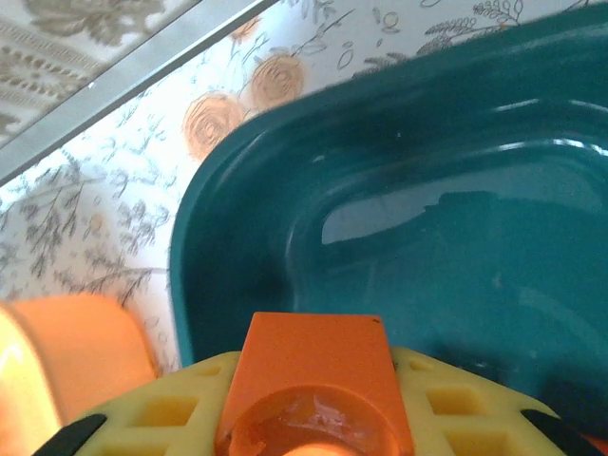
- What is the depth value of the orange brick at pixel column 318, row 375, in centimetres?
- Roughly 6.8 centimetres from the viewpoint.
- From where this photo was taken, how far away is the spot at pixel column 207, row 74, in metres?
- Somewhere near 0.189 metres.
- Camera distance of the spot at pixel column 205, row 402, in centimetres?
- I'd estimate 6.6 centimetres.
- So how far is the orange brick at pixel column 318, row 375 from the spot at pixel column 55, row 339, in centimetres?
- approx 14.4 centimetres
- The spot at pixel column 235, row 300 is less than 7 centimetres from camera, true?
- no
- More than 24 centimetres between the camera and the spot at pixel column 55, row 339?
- no
